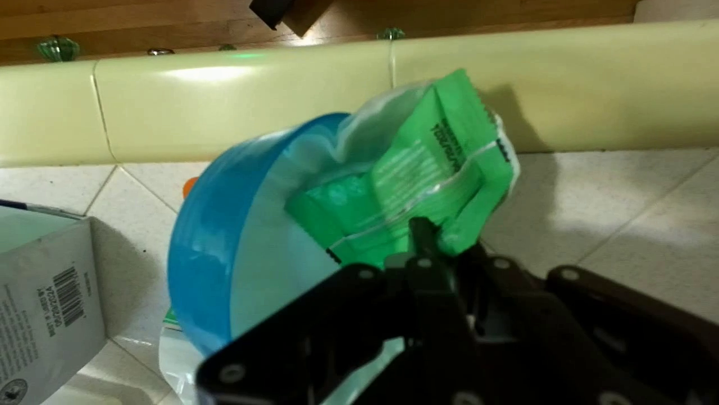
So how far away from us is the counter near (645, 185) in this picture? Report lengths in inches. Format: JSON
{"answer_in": 7.8}
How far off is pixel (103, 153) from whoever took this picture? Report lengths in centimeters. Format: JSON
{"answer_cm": 22.7}
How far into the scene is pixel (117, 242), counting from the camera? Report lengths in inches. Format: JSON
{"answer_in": 9.8}
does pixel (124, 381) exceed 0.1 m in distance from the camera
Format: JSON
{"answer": true}
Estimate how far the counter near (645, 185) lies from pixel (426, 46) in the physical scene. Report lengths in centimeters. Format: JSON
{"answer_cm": 12.4}
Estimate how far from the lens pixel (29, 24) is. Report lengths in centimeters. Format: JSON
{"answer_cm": 114.2}
